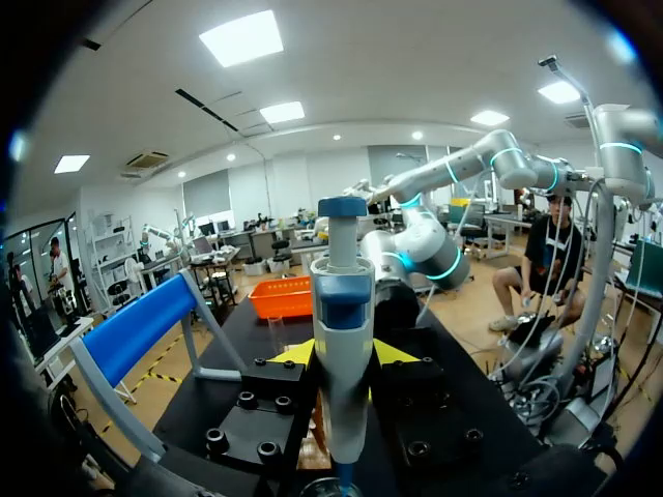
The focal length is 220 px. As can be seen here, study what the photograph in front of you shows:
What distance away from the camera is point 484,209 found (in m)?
3.546

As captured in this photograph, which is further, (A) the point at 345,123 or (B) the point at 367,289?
(A) the point at 345,123

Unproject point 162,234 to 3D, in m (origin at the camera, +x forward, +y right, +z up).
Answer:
(2.080, -2.279, 0.314)

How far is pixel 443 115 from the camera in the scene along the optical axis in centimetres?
313.4

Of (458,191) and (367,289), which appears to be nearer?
(367,289)

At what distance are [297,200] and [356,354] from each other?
17.777ft

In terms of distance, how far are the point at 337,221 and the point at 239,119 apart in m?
3.562

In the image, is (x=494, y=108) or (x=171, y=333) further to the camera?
(x=494, y=108)

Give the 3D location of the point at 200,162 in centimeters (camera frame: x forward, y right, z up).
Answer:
(362.2, -301.1, 206.6)

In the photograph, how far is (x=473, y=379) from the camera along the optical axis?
1.105 ft

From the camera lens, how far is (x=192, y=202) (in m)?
4.968

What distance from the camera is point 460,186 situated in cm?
511.3

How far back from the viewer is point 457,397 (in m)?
0.310

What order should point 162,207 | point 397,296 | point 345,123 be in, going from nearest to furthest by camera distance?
point 397,296
point 345,123
point 162,207

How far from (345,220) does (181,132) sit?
144.76 inches

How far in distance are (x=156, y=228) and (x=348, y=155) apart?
14.816 feet

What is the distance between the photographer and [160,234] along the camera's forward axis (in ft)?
6.747

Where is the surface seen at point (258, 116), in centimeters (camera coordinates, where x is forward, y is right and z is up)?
(262.5, -126.2, 215.0)

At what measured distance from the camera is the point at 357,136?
4184 millimetres

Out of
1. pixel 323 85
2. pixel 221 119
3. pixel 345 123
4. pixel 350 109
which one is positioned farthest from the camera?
pixel 345 123

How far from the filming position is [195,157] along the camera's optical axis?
128.19 inches

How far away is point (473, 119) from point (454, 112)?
1.945 feet

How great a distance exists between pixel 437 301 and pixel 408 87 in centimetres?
277.7
